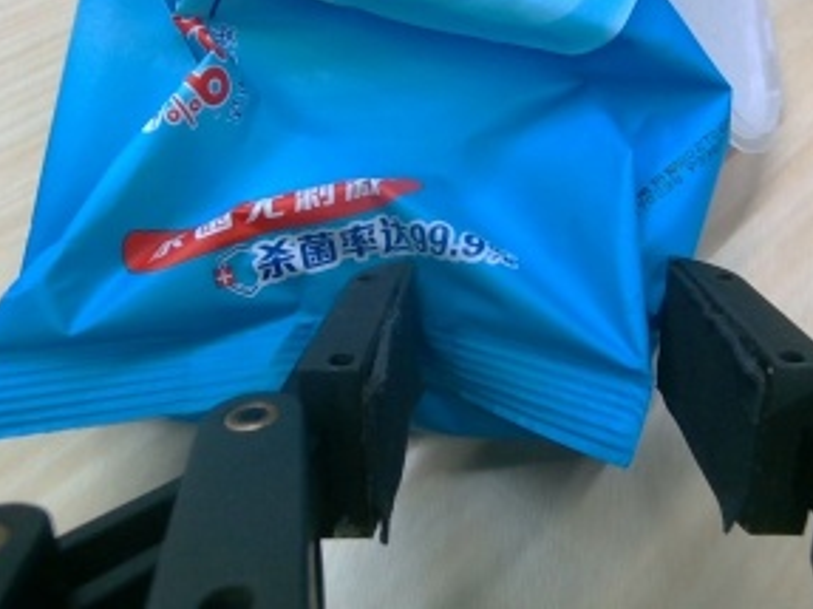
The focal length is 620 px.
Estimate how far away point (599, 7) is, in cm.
8.8
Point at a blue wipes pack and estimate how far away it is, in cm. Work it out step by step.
Location: (349, 106)
Edge pixels: (42, 174), (711, 200)
Size in the image = √((711 - 42)² + (200 - 174)²) = 670 px
Physical size ≈ 10.3 cm
Distance from the camera = focal length · physical size / size in the image = 620 · 10.3 / 670 = 9.5 cm
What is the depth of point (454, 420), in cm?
10.4
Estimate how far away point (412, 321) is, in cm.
8.8
